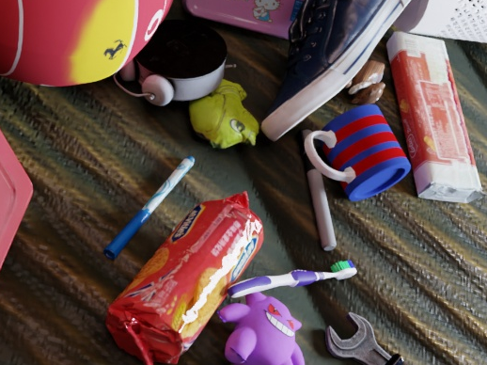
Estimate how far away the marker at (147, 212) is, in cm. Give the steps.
Opposite edges: (192, 156), (106, 257)
True span across the view ~ 12.4 cm
Span in pixels = sqrt((192 - 106)**2 + (257 - 156)**2) = 133 px
Focal length ~ 860 px
Distance from the camera = focal length * true span / span in pixels = 860 * 12.4 / 133 = 80.2 cm
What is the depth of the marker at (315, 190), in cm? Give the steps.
Opposite edges: (305, 129), (330, 250)
True span across the view ~ 13.1 cm
Span in pixels = sqrt((330 - 305)**2 + (250 - 129)**2) = 124 px
Distance from the camera = focal length * true span / span in pixels = 860 * 13.1 / 124 = 90.9 cm
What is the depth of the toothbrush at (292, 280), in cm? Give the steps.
Opposite edges: (228, 292), (356, 267)
True span across the view ~ 12.2 cm
Span in pixels = sqrt((356 - 228)**2 + (292 - 267)**2) = 130 px
Distance from the camera = focal length * true span / span in pixels = 860 * 12.2 / 130 = 80.7 cm
